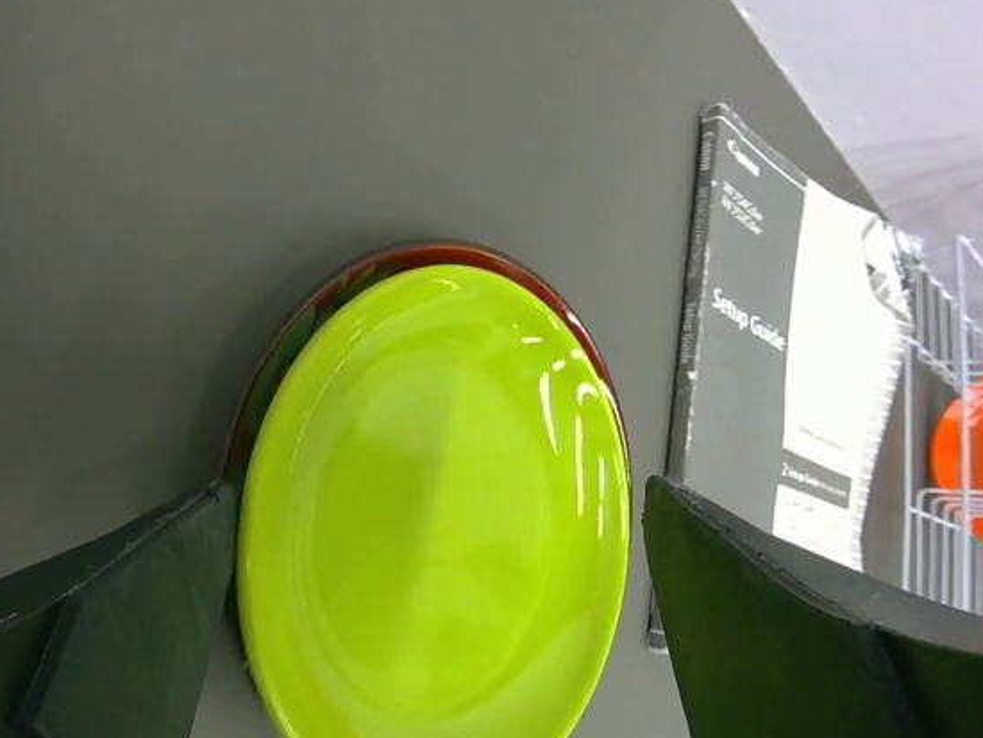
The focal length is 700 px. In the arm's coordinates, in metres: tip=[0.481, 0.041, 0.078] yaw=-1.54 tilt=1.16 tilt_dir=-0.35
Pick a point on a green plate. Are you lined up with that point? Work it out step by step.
Green plate: pixel (433, 553)
Where the gripper would land if lowered straight down: (326, 498)
Error right in the image ≈ 0.038 m
Error up in the image ≈ -0.015 m
Image right, in the arm's axes = (cos(yaw), sin(yaw)) = (cos(-1.54), sin(-1.54)) = (0.031, -1.000)
Image up, in the arm's axes = (-sin(yaw), cos(yaw)) = (1.000, 0.031)
Move = error right · image right + error up · image up = 0.038 · (0.031, -1.000) + (-0.015) · (1.000, 0.031) = (-0.014, -0.038) m
New position = tip + move = (0.481, 0.041) + (-0.014, -0.038) = (0.467, 0.003) m
Length of the move = √((-0.014)² + (-0.038)²) = 0.040 m
Lined up (within 0.02 m)? 0.040 ≥ 0.02, so no
